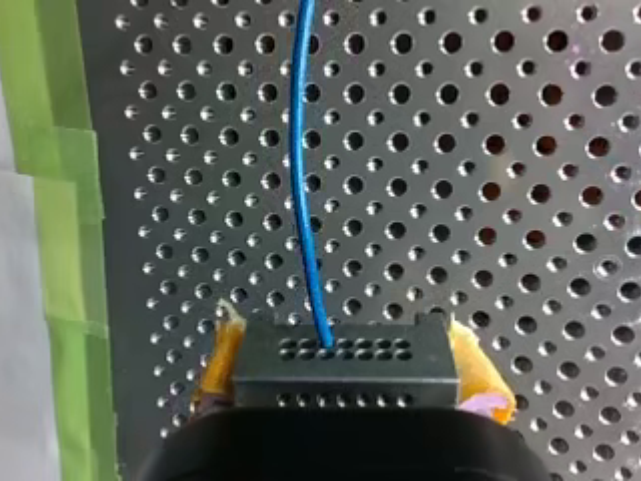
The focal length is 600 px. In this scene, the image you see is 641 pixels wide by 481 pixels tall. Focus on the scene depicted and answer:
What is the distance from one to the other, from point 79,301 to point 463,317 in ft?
0.688

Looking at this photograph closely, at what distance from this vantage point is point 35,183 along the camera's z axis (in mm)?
324

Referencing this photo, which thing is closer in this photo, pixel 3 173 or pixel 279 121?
pixel 279 121

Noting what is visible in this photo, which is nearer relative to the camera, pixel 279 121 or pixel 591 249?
pixel 591 249

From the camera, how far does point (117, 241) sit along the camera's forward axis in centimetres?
32.0

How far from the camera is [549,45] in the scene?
240mm

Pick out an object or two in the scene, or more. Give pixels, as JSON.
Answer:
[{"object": "connector", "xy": [347, 353]}]

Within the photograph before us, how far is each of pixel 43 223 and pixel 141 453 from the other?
145 millimetres

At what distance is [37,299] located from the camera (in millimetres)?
349

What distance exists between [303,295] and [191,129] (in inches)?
3.81

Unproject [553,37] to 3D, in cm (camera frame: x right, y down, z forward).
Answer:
(9.2, -8.0, 23.7)

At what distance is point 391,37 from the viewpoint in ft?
0.827

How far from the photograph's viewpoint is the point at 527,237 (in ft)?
0.868

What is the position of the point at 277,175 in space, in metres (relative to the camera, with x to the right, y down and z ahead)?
(-0.020, -0.031, 0.285)

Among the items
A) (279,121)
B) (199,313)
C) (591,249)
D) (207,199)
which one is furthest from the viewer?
(199,313)

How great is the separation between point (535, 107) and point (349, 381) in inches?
7.12

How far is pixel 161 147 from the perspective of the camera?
0.297 metres

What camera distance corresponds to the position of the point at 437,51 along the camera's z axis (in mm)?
248
